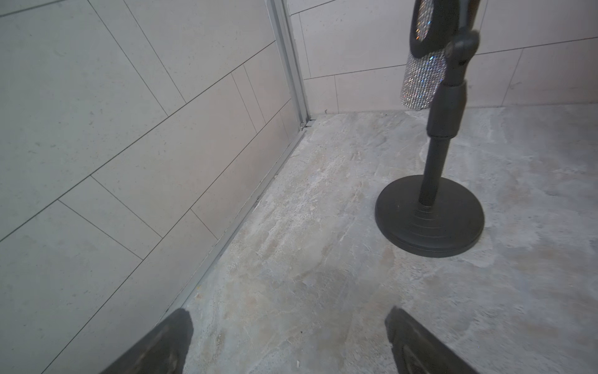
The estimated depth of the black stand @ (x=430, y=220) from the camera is 9 in.
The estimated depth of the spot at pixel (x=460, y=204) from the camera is 10 in.
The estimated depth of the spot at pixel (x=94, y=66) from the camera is 9 in.
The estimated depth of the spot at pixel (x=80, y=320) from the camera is 9 in.
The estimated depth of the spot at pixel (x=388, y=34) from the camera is 15 in.
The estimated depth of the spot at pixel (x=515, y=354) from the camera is 6 in.
